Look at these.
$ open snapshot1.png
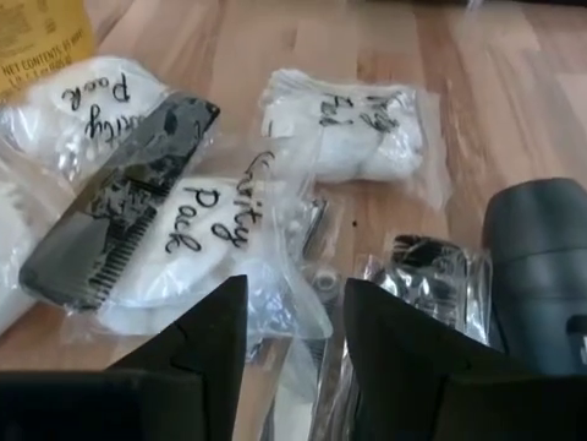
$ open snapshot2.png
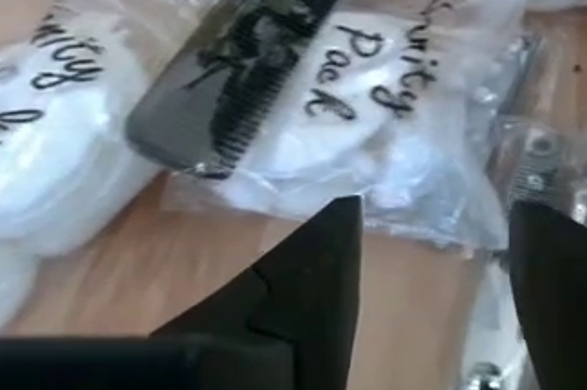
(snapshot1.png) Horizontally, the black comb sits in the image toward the left.
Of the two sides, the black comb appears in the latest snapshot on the left.
